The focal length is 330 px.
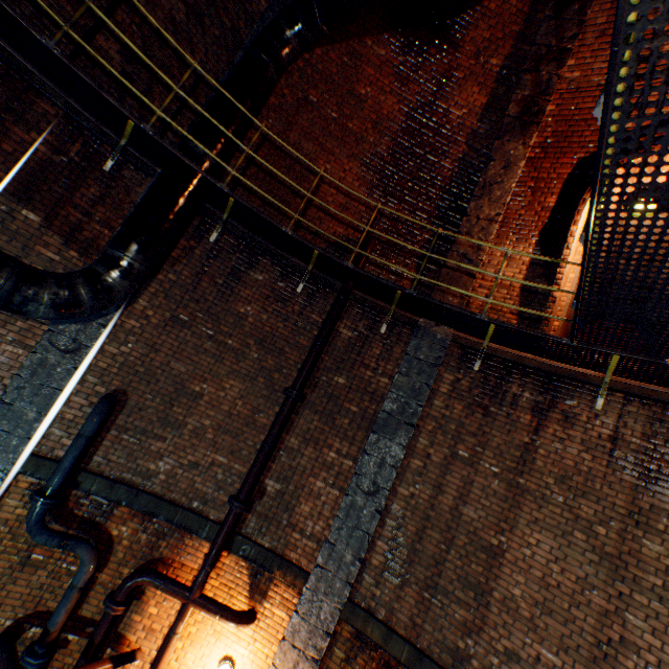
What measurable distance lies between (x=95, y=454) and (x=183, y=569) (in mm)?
2414

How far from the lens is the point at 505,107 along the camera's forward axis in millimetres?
6430

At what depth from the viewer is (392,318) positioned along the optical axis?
6723 millimetres

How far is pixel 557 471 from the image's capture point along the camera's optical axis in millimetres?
5152

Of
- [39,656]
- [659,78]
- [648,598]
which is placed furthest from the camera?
[659,78]

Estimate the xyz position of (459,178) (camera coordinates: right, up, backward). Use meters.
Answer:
(2.55, 3.20, -6.84)

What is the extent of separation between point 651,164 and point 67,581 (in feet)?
28.2

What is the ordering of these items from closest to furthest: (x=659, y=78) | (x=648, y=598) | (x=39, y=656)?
(x=648, y=598), (x=39, y=656), (x=659, y=78)

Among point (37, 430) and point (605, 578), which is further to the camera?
point (37, 430)

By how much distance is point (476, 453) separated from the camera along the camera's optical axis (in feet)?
18.7

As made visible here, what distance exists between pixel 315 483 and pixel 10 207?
6.30 meters

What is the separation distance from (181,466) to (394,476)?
3.70 m

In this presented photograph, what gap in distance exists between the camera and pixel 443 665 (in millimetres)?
4801

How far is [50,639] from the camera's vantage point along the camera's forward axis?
15.9 feet

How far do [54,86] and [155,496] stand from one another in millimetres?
6384

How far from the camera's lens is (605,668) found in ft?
13.4

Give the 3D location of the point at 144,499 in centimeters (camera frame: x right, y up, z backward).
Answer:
(-315, -273, -555)

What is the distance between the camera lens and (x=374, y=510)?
5602 mm

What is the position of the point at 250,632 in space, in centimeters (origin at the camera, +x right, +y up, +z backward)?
(-137, -487, -546)

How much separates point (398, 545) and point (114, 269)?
239 inches

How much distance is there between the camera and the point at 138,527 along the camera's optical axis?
5574 millimetres

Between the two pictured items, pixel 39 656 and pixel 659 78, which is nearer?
pixel 39 656

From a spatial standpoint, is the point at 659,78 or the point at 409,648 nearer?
the point at 409,648
